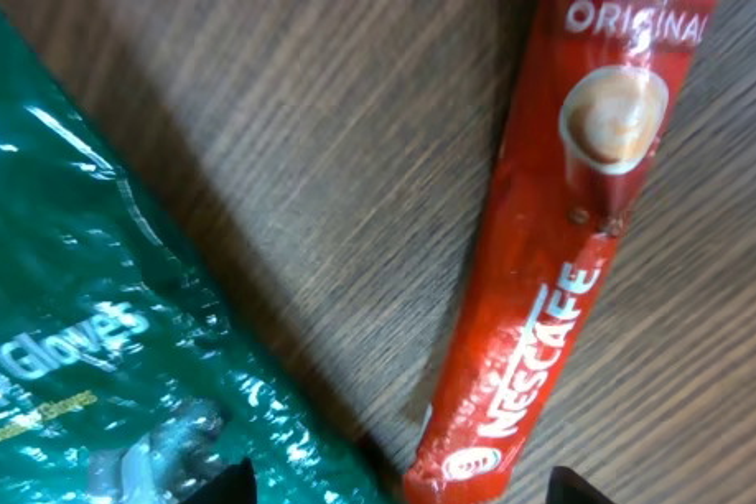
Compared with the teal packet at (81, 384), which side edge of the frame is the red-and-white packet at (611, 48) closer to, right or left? right
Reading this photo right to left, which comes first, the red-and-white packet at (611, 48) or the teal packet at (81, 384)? the red-and-white packet
